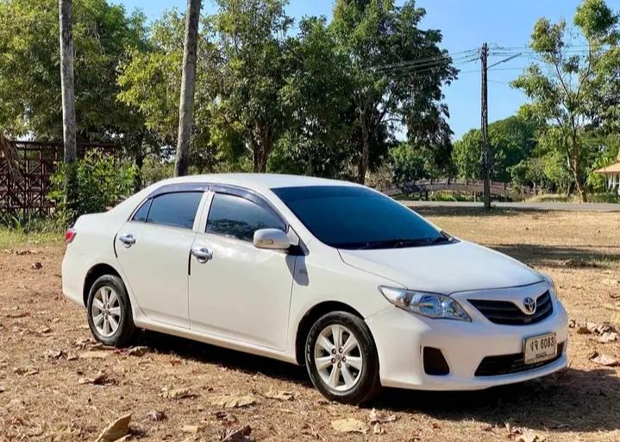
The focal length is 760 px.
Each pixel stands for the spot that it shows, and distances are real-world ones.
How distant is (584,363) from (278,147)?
1310 inches

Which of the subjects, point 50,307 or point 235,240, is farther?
point 50,307

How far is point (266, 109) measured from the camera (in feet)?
76.8

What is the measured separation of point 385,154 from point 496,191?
27692 mm

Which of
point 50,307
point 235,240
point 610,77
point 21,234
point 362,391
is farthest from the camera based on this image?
point 610,77

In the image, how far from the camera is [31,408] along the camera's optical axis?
4.93m

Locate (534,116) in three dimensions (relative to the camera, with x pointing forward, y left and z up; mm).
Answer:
(37125, -10884, 5044)

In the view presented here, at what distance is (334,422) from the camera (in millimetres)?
4633

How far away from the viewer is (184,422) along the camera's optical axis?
4.66 m

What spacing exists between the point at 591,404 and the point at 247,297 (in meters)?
2.45

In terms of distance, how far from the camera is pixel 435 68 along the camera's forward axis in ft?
123

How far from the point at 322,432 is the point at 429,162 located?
41504 millimetres

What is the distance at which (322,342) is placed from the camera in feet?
16.5

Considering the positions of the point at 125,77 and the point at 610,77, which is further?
the point at 610,77

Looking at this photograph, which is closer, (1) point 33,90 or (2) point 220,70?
(2) point 220,70

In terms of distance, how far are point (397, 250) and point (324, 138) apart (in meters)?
22.7

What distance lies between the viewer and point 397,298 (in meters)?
4.70

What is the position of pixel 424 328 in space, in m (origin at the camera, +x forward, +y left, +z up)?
(4.60, -0.69, -0.65)

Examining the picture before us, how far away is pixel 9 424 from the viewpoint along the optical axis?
4.62 meters

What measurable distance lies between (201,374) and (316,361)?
1.16m

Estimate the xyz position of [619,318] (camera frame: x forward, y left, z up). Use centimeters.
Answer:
(797, -323, -102)

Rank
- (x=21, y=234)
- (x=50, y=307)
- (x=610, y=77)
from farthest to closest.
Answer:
(x=610, y=77) > (x=21, y=234) > (x=50, y=307)

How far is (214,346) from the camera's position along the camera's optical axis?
671 centimetres
